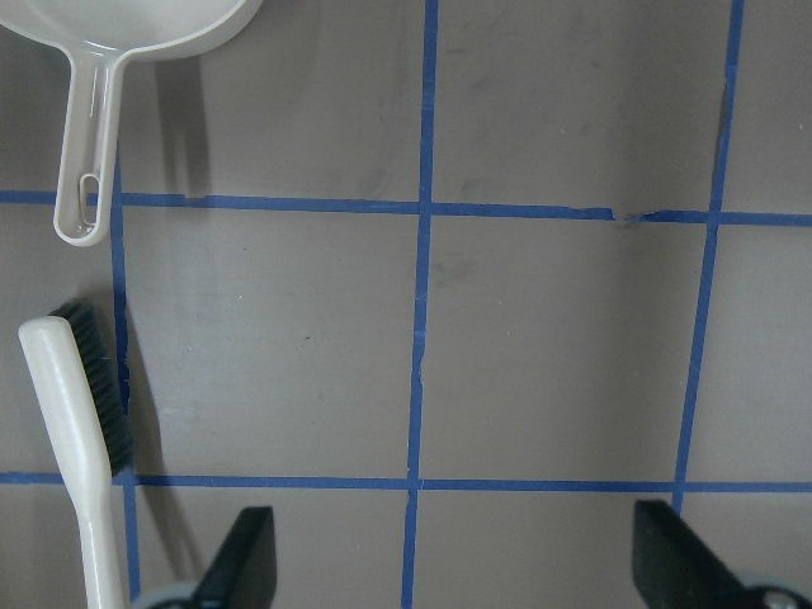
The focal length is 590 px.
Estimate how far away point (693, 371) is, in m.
0.506
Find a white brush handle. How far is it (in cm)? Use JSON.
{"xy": [46, 336], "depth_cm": 42.0}
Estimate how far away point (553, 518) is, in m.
0.525
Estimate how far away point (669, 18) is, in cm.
45.3
